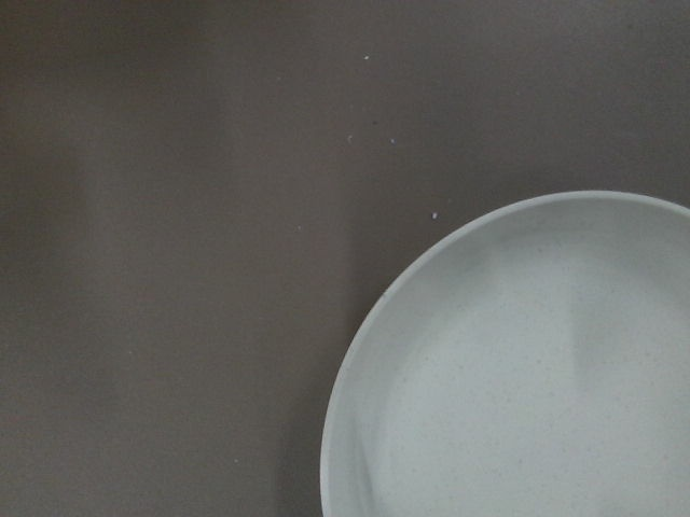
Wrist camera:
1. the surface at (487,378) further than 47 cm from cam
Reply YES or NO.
NO.
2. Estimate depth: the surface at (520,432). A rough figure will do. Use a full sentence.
The range from the camera to the surface at (520,432) is 20 cm.
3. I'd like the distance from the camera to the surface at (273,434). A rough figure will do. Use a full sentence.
The range from the camera to the surface at (273,434) is 20 cm.
